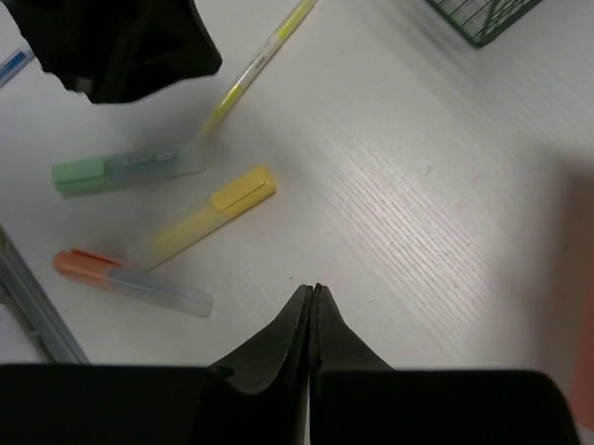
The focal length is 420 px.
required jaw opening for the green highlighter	24 millimetres
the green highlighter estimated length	111 millimetres
